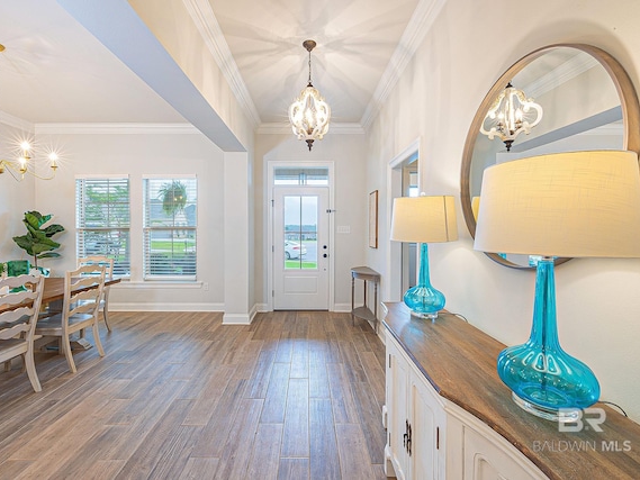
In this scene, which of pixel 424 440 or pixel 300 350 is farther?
pixel 300 350

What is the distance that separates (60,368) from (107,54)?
3104 millimetres

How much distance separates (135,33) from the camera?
1606mm

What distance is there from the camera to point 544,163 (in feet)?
2.35

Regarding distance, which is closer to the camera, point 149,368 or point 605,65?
point 605,65

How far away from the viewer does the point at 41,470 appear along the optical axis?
5.49ft

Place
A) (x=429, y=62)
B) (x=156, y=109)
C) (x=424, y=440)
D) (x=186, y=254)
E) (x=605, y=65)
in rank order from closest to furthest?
(x=605, y=65) < (x=424, y=440) < (x=429, y=62) < (x=156, y=109) < (x=186, y=254)

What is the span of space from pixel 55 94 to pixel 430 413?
16.9 ft

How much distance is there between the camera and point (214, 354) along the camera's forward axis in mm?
3271

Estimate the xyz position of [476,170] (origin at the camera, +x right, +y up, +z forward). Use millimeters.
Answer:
(810, 365, 1610)

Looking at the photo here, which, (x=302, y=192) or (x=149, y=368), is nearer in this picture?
(x=149, y=368)

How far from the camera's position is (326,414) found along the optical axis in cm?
225

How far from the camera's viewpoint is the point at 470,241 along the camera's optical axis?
5.62 feet

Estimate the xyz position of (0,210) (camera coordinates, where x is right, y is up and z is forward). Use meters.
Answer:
(-4.66, 0.43, 4.21)

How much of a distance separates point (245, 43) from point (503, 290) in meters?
2.81

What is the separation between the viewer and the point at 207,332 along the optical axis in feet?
13.1

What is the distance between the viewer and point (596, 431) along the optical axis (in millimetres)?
795

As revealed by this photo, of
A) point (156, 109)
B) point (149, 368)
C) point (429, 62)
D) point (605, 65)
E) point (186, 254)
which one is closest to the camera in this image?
point (605, 65)

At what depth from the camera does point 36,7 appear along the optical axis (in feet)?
7.22

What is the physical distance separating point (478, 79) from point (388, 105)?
193 centimetres

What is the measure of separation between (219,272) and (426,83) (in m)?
3.97

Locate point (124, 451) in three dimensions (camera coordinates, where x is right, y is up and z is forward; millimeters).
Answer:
(-1226, -1319, 1837)

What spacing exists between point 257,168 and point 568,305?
4.43 m
